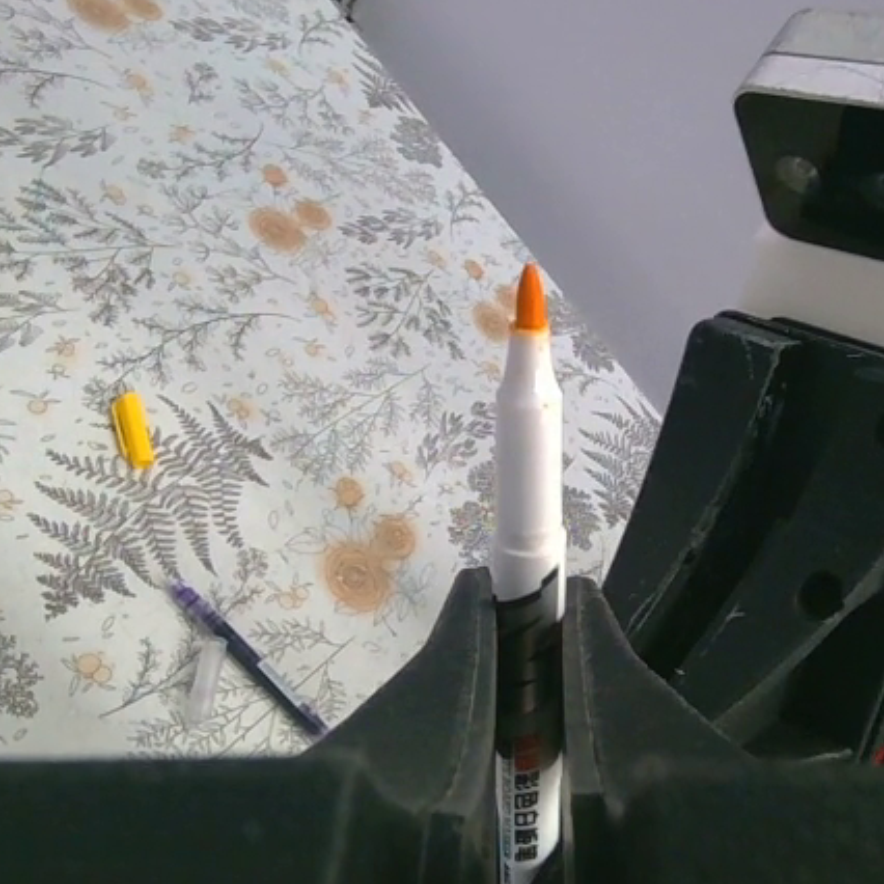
- Seen from the wrist camera, if the yellow pen cap at <129, 407> were carried over to a box held by the gripper, which way would the yellow pen cap at <129, 407> move, left or right?
(A) left
(B) right
- (B) right
- If I widen the canvas only on the side where the yellow pen cap at <129, 407> lies relative to the gripper, do I extend the left or right edge?
(A) left
(B) right
- (A) left
